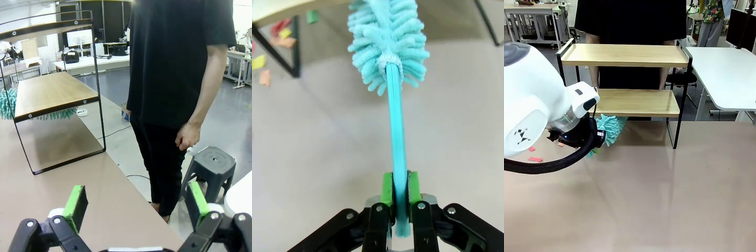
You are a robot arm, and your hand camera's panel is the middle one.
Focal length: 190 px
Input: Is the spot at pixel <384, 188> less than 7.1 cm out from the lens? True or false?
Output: False
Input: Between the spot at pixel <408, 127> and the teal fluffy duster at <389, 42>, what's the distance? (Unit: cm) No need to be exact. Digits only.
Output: 18
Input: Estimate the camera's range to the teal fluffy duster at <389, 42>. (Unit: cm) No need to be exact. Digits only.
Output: 14
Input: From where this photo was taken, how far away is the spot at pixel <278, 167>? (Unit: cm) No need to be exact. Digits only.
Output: 28
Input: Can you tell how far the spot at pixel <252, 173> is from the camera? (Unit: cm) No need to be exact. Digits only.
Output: 28
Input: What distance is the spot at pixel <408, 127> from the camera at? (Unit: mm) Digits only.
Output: 300
